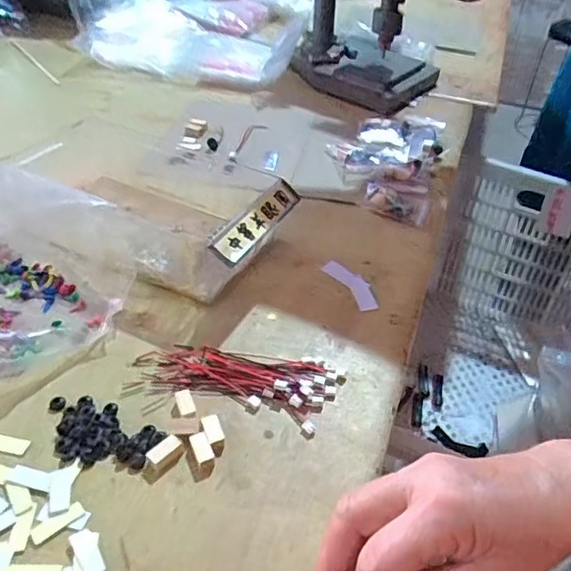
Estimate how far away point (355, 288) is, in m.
0.495
